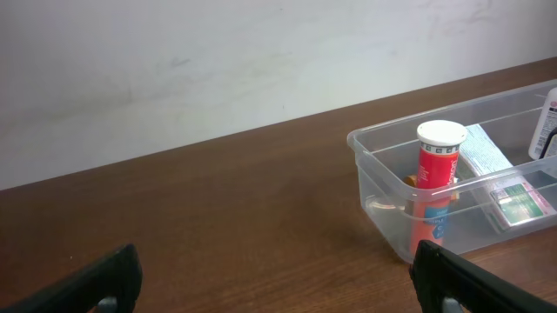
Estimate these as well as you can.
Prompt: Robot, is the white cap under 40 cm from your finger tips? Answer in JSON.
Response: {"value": true}

